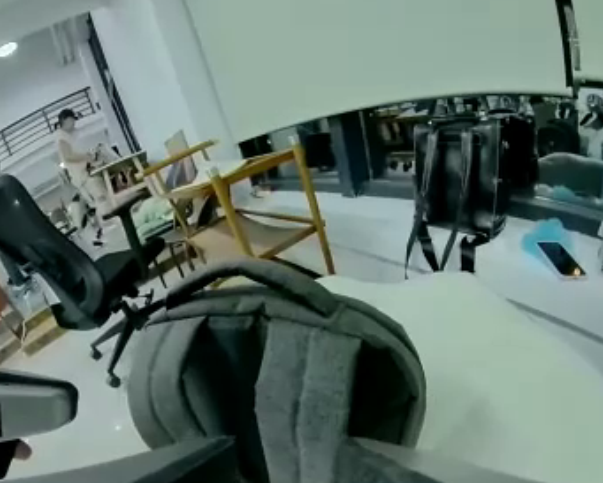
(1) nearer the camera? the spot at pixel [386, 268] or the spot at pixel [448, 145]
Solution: The spot at pixel [448, 145] sits closer.
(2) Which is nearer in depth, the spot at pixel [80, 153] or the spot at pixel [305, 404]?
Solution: Looks like the spot at pixel [305, 404].
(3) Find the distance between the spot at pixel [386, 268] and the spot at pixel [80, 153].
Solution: About 300.8 cm.
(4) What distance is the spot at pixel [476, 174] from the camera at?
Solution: About 60.1 cm.
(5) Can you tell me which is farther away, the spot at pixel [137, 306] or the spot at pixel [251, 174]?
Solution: The spot at pixel [137, 306] is deeper.
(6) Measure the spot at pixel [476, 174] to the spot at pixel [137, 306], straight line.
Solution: About 160.6 cm apart.
